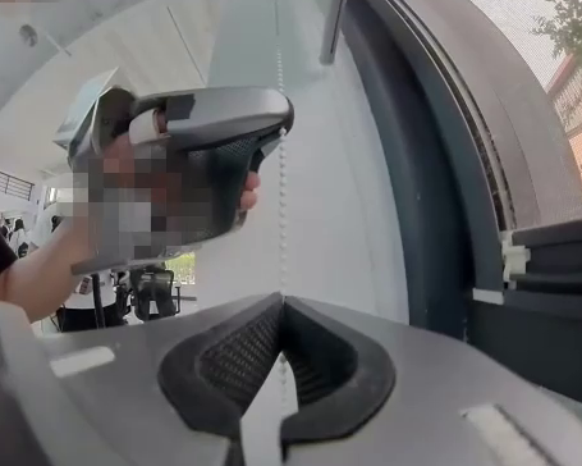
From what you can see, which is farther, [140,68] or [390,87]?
[140,68]

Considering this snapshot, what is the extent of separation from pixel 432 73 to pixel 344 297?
0.851 feet

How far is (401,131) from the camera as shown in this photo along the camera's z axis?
0.591 ft

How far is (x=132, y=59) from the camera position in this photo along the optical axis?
3.466ft

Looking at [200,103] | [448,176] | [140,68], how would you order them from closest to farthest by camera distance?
1. [200,103]
2. [448,176]
3. [140,68]

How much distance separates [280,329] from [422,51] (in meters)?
0.295

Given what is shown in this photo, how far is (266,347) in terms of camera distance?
0.094m

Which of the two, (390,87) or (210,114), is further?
(390,87)

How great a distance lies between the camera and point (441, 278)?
0.164 m

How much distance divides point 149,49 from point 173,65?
0.302 meters

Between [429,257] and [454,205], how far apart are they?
0.059m

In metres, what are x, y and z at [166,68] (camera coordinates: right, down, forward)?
(-1.255, -1.615, 1.301)

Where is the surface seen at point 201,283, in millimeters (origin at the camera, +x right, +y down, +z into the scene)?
(-105, 62, 215)

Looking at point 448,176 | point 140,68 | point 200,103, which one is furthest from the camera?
point 140,68

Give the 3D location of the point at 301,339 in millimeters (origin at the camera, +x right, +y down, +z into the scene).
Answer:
(5, 54, 93)

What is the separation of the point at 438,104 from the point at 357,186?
4.97 inches

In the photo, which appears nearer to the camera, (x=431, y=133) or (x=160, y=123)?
(x=160, y=123)

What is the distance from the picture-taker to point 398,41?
0.160m

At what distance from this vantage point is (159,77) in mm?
1379

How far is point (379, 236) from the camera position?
205mm

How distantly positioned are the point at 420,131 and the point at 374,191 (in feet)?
0.285

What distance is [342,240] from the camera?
0.697 feet

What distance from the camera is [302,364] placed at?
0.093 metres
